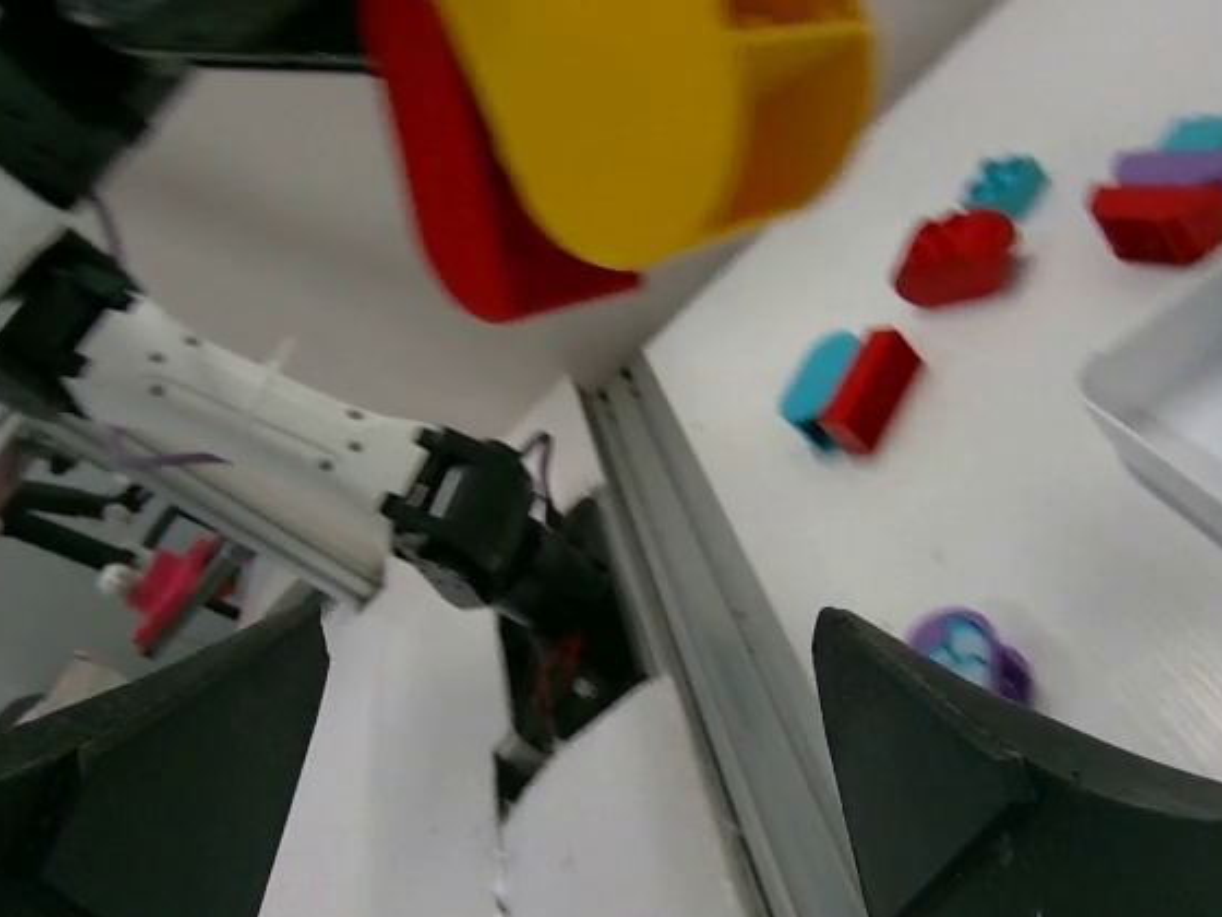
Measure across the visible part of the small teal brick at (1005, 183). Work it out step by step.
Physical span ≈ 3.7 cm
Endpoints: (976, 176), (1041, 192)
Span in the image = sqrt((1041 - 976)^2 + (192 - 176)^2) = 67 px
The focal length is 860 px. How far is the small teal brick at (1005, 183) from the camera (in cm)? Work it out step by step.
Depth = focal length * physical span / span in the image = 860 * 3.7 / 67 = 47.5 cm
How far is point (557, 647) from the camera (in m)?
0.555
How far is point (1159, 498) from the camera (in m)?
0.331
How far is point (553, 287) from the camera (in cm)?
13.2
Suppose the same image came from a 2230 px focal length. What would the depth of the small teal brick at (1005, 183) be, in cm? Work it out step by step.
Depth = focal length * physical span / span in the image = 2230 * 3.7 / 67 = 123.1 cm
